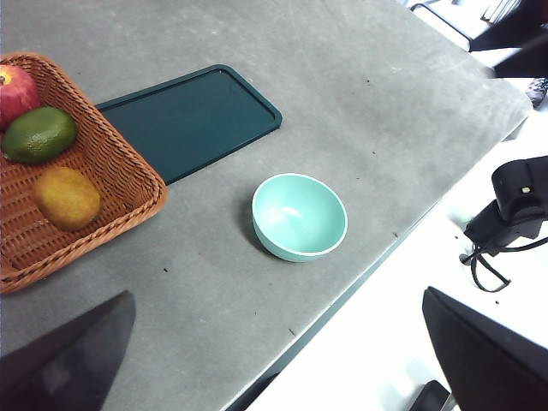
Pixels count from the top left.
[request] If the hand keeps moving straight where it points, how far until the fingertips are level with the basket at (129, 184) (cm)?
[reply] 32.5 centimeters
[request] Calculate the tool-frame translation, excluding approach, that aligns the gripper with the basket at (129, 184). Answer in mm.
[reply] Left: 175 millimeters / down: 63 millimeters
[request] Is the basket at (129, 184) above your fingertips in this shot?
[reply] Yes
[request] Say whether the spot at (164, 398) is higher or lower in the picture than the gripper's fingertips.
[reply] Lower
